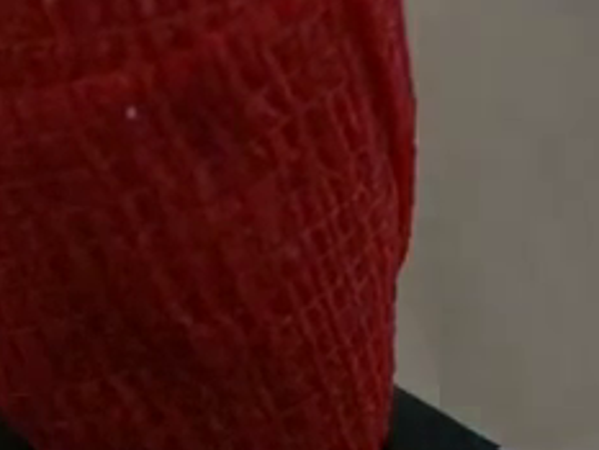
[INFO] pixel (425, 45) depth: 21 centimetres
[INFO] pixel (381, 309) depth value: 8 centimetres
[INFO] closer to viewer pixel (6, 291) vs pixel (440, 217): pixel (6, 291)
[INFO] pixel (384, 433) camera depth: 8 centimetres
